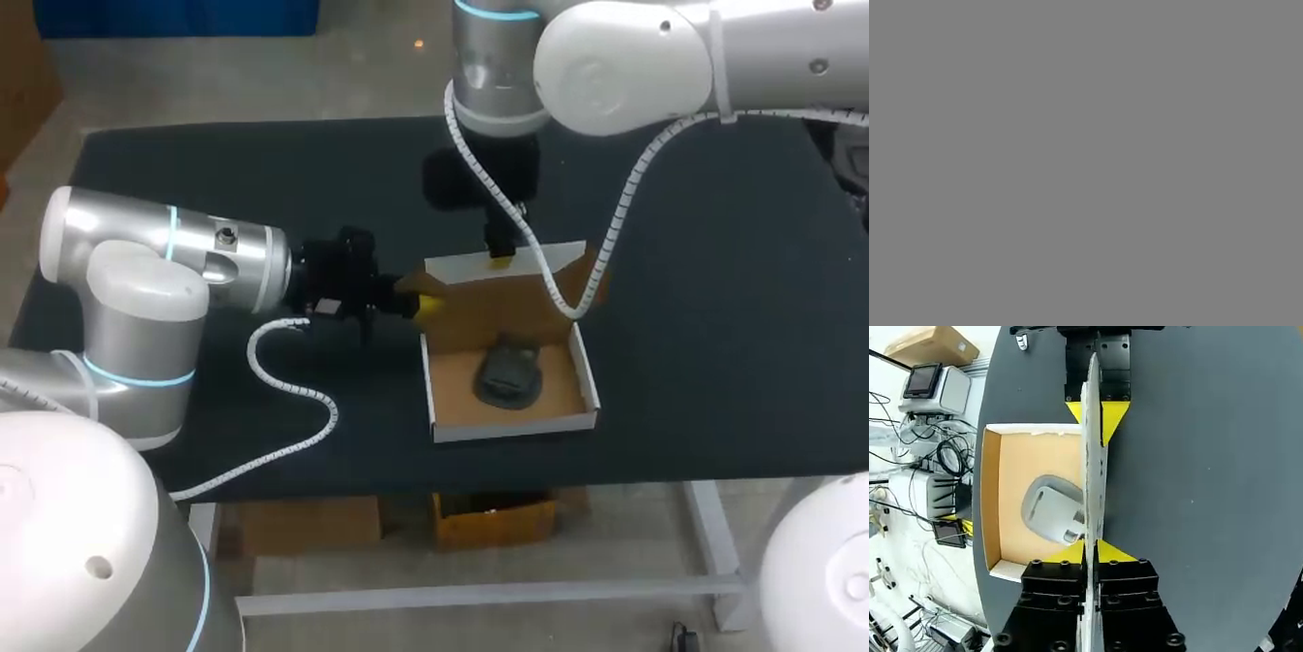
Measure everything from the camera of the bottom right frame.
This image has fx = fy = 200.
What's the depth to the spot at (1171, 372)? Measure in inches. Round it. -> Its depth is about 9 in.
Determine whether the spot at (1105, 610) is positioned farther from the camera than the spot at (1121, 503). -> No.
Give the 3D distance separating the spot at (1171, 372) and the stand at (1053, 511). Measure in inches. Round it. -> The distance is about 10 in.
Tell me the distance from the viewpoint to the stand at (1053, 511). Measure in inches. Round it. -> It's roughly 10 in from the lens.
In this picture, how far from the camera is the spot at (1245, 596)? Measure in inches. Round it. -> Roughly 10 in.
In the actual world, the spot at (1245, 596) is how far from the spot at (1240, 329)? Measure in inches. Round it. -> My estimate is 20 in.
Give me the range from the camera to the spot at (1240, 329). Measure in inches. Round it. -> About 8 in.
